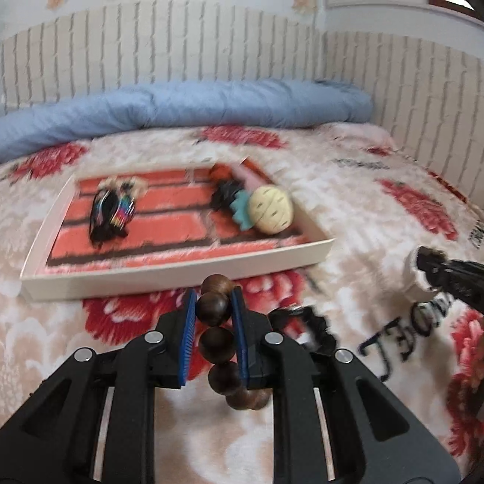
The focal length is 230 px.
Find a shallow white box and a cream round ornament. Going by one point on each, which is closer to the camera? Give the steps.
Shallow white box: at (40, 287), depth ≈ 16.9 cm
Cream round ornament: at (269, 204), depth ≈ 27.2 cm
Depths: 16.9 < 27.2
Answer: shallow white box
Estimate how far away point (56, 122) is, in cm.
55.7
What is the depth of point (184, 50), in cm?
85.6
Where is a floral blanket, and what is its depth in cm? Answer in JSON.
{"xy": [353, 169], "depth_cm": 52.4}
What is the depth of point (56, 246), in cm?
24.2
